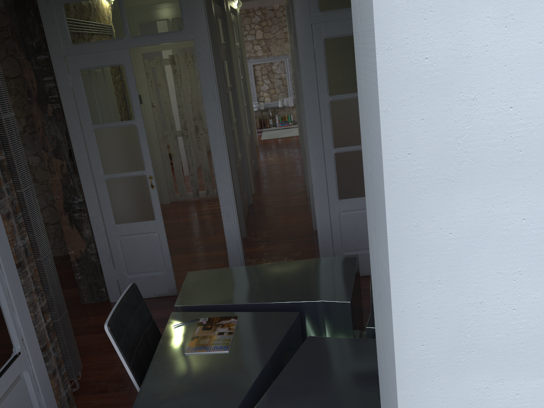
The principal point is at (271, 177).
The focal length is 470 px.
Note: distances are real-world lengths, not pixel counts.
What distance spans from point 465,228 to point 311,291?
6.08 feet

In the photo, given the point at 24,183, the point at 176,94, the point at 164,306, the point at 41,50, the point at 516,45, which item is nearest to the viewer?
the point at 516,45

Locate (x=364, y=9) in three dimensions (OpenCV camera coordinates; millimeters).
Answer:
(145, -265, 742)

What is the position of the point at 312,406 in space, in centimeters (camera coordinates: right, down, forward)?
(16, 91, 188)

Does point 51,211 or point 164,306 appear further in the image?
point 51,211

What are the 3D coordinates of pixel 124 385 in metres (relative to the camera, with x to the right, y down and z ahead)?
(-0.99, 1.40, 3.16)

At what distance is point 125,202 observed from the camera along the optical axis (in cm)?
405

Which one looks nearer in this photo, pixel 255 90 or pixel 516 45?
pixel 516 45

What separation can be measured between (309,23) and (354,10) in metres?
2.90

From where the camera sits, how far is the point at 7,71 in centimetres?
498

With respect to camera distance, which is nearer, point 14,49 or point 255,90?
point 14,49

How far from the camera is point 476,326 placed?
104 cm

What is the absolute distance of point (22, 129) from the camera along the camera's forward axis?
5.15 m

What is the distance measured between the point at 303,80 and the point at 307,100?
6.3 inches

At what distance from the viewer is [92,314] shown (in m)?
4.13

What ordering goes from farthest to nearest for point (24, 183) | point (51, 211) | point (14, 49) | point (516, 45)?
point (51, 211)
point (14, 49)
point (24, 183)
point (516, 45)

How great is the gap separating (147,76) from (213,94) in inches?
124

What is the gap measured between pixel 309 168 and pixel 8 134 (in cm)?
325

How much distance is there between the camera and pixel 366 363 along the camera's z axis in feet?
6.85

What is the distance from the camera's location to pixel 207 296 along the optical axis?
284cm

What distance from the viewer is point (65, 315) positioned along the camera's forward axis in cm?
279

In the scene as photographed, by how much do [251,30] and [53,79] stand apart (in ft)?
27.8

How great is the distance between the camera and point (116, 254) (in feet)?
13.7
